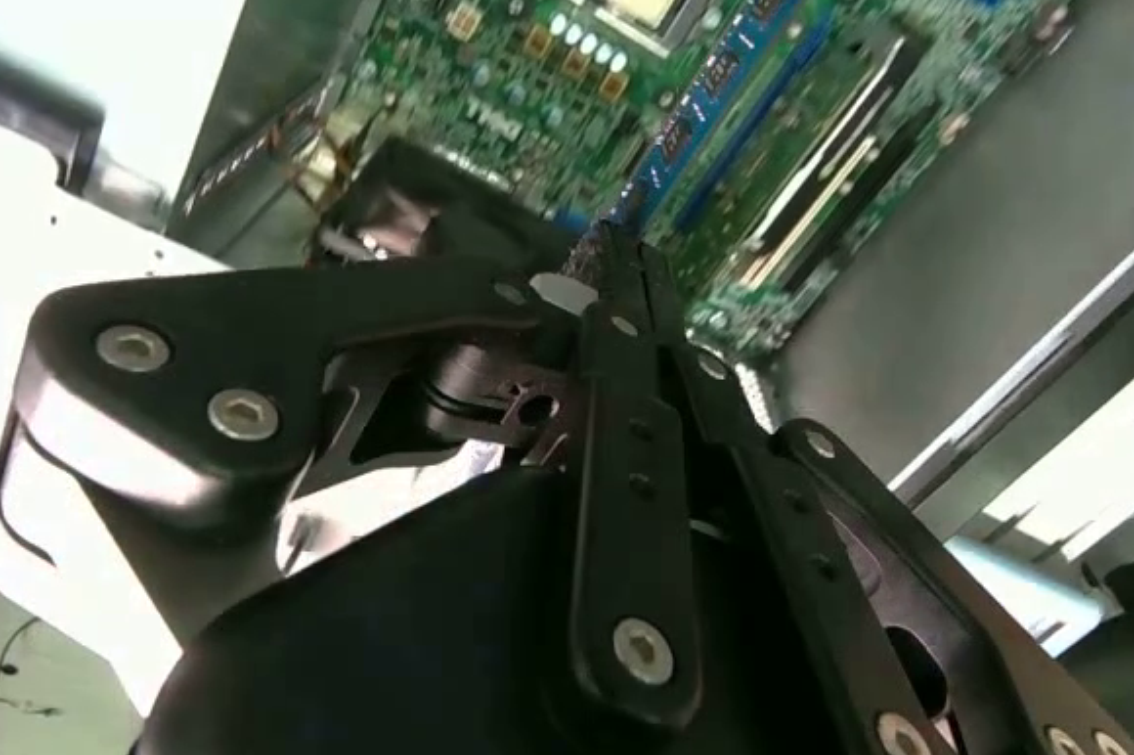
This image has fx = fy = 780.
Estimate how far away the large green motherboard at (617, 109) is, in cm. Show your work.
Physical size: about 27.6 cm
Endpoints: (339, 109), (972, 109)
Apparent size = 972 - 339 = 633 px
Distance from the camera = focal length * physical size / apparent size = 780 * 27.6 / 633 = 34.0 cm
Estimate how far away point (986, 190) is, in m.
0.312
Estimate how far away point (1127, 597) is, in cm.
114.1
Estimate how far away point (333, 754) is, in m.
0.052
